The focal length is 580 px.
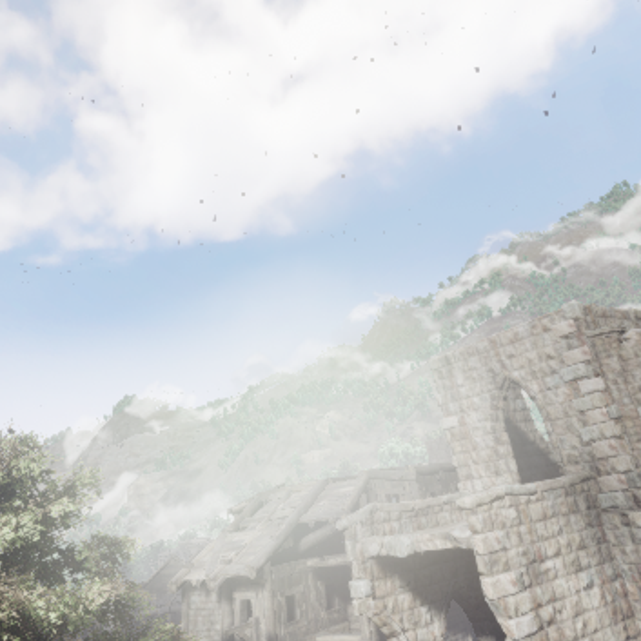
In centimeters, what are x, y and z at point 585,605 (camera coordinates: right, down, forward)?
(624, 666, 1513)

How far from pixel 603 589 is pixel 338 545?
14.0 m

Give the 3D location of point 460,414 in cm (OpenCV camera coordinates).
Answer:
(471, 312, 2066)

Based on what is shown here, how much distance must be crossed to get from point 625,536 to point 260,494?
18.9 meters

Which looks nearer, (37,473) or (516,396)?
(37,473)

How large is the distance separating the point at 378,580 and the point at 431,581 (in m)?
1.80

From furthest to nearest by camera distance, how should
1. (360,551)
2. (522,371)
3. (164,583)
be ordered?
1. (164,583)
2. (522,371)
3. (360,551)

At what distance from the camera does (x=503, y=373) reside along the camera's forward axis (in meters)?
19.2

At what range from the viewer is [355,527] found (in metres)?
16.1

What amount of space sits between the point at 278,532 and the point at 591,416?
13986 mm

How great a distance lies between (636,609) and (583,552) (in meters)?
1.97

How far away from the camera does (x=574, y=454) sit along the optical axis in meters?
17.4

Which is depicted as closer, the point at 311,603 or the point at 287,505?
the point at 311,603

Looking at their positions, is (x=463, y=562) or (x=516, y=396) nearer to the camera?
(x=463, y=562)

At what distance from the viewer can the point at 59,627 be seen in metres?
12.7

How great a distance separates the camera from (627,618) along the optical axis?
52.0 feet

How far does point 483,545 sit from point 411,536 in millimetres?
1987

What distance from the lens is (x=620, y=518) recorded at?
1636 centimetres

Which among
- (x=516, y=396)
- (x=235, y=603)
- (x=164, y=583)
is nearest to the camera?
(x=516, y=396)

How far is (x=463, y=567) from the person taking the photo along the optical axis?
17.6m

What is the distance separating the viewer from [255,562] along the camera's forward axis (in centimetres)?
2387

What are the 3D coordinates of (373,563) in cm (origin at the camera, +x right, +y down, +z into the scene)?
(129, 613, 1587)

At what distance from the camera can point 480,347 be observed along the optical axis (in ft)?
65.7
